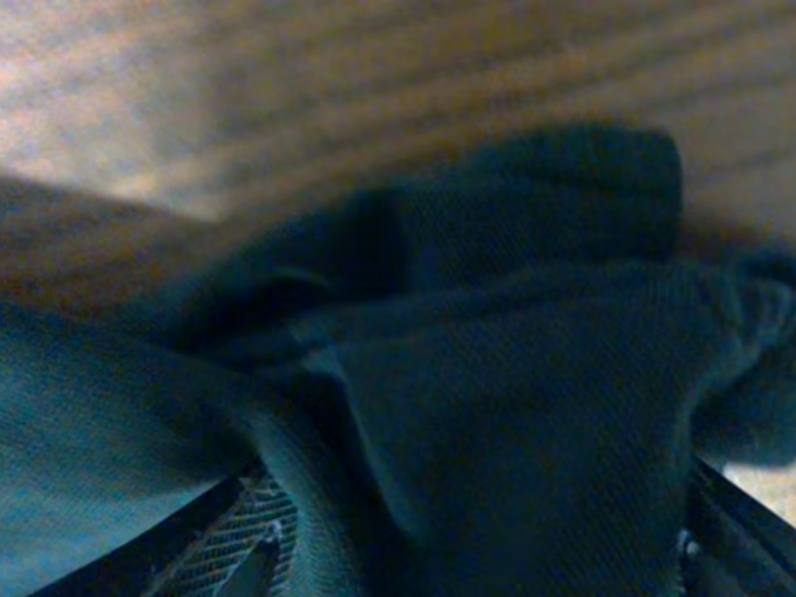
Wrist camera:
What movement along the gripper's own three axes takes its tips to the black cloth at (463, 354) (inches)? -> left by 0.1 in, up by 1.3 in and back by 0.2 in
